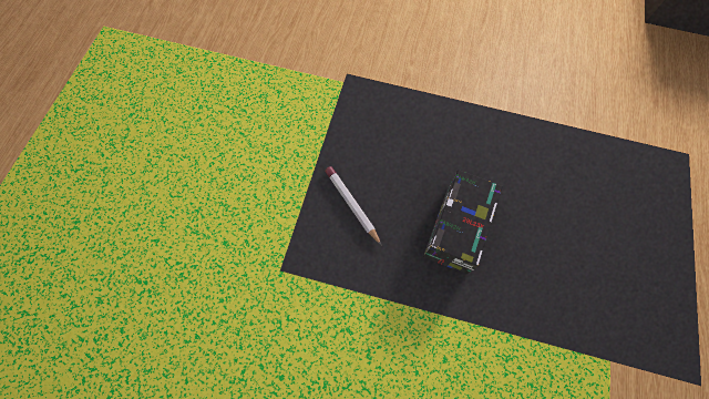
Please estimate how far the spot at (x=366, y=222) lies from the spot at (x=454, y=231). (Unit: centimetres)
9.1 cm.
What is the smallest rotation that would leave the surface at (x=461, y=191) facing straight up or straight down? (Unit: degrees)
0°.
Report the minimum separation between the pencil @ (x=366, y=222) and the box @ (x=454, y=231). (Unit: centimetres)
4.4 cm.
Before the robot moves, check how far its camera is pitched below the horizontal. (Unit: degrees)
68°.
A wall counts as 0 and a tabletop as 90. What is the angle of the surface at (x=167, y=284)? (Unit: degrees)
90°.
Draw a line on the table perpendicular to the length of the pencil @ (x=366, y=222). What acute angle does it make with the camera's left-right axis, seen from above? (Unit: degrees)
37°.
